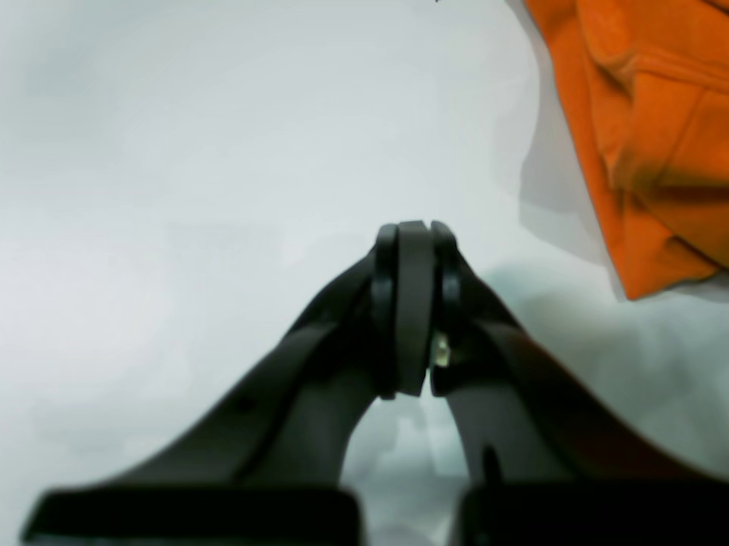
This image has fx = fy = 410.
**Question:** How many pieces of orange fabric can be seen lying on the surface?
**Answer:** There is one piece of orange fabric.

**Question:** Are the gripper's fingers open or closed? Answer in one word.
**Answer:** Closed

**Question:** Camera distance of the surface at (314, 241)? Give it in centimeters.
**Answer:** It's about 17.6 centimetres away.

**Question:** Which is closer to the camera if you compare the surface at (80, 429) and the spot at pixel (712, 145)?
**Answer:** The spot at pixel (712, 145), it seems.

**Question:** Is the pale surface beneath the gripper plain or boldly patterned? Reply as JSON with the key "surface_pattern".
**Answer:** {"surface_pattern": "plain"}

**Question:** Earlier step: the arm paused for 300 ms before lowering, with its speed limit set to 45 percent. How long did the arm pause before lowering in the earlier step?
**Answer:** 300 ms

